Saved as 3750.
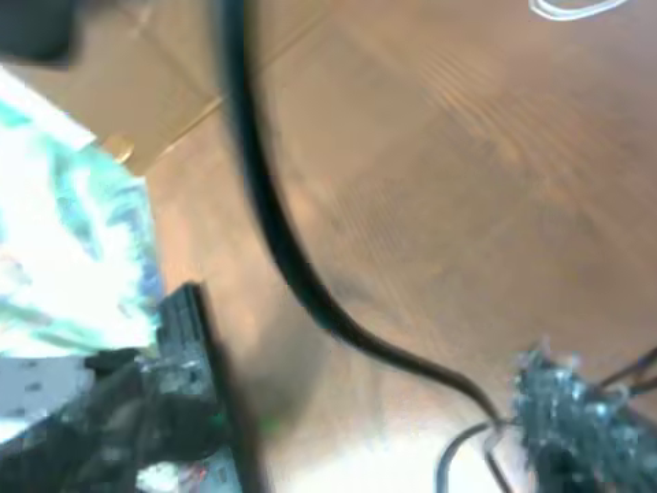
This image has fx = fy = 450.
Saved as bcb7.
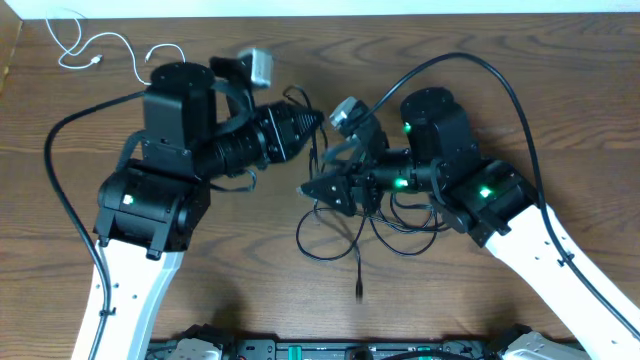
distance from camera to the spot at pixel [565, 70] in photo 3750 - 0.46 m
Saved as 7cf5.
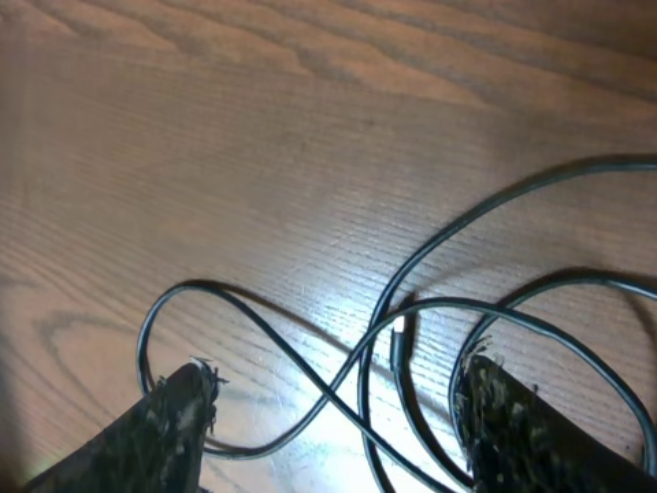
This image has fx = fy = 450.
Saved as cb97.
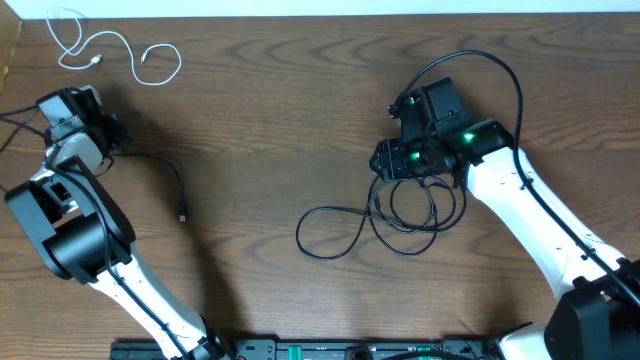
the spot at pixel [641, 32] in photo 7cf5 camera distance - 0.18 m
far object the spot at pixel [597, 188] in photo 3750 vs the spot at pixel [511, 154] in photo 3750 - the spot at pixel [511, 154] in photo 3750
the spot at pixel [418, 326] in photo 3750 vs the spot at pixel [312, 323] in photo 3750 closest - the spot at pixel [418, 326] in photo 3750
